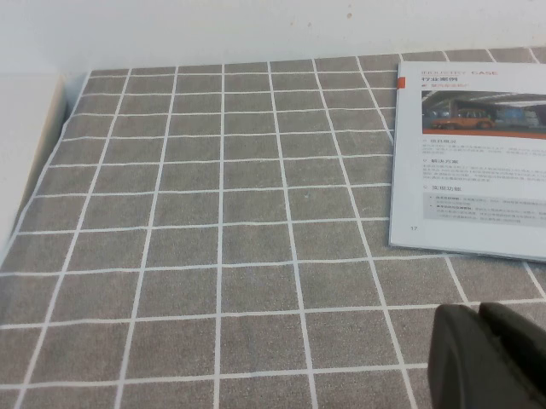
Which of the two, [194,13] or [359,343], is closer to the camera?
[359,343]

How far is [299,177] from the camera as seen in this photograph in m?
0.42

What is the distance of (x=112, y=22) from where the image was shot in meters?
0.54

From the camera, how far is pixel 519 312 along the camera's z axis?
0.32 metres

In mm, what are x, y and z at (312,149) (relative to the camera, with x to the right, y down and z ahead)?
(37, -54, 450)

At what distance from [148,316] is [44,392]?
0.07m

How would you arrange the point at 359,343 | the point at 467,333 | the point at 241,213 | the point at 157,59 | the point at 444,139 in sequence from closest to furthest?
1. the point at 467,333
2. the point at 359,343
3. the point at 241,213
4. the point at 444,139
5. the point at 157,59

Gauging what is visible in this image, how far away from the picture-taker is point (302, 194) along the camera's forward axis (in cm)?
40.0

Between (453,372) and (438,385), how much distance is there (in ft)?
0.05

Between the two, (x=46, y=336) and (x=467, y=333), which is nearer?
(x=467, y=333)

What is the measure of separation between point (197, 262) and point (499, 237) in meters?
0.21

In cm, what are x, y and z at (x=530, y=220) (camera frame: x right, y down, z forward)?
(19.0, 0.7, 38.0)

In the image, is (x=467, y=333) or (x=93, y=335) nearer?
(x=467, y=333)

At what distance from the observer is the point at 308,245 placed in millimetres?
357

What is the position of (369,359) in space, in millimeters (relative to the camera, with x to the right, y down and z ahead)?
(56, 83, 288)

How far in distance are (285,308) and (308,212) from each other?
0.304ft

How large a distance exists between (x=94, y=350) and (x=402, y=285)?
0.622 feet

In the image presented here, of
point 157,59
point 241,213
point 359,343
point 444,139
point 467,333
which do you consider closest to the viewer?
point 467,333

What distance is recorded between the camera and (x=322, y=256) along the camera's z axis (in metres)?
0.35

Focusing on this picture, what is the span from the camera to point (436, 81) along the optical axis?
1.809 feet

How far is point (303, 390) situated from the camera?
0.27m

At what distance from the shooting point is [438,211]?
1.268ft
